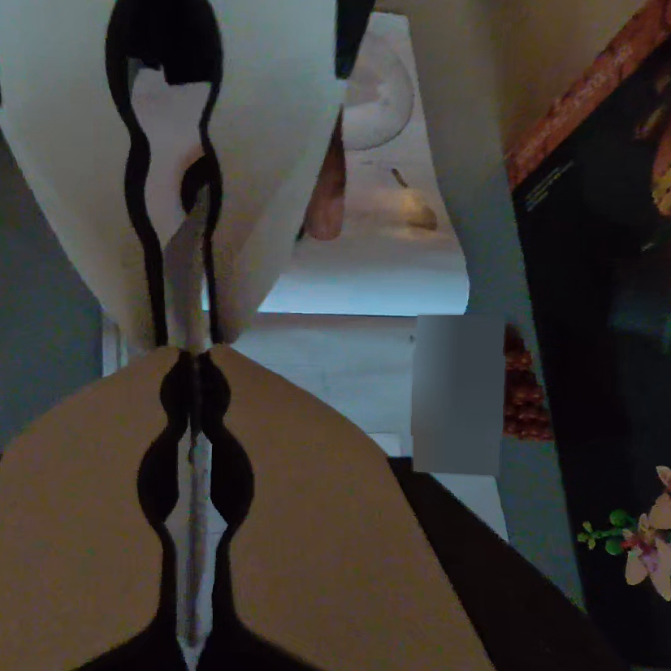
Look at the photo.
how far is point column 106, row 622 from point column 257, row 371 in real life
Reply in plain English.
approx 56 mm
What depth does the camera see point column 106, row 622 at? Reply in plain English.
Point column 106, row 622 sits about 64 mm away.
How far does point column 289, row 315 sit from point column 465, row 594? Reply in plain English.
About 235 mm.
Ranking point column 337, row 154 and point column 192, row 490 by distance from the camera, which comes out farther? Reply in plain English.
It's point column 337, row 154.
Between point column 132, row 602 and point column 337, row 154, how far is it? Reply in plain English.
213 mm or so.
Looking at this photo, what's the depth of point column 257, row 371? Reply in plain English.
That's 113 mm.
